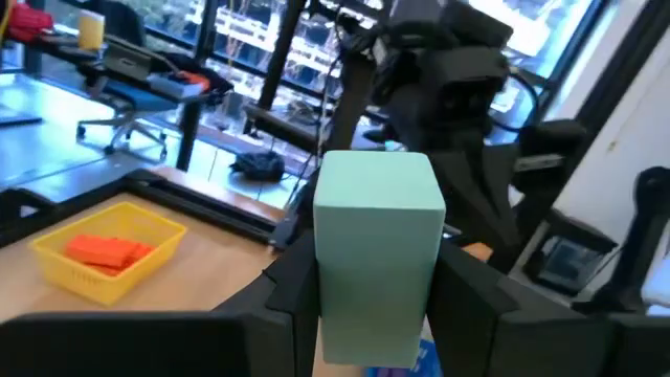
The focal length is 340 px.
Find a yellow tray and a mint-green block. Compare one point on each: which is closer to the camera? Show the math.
Yellow tray: pixel (129, 223), depth ≈ 53.6 cm
Mint-green block: pixel (380, 209), depth ≈ 7.8 cm
Depths: 7.8 < 53.6
Closer to the camera: mint-green block
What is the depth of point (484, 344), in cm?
6.3
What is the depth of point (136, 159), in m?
2.749
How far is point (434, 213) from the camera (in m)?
0.079
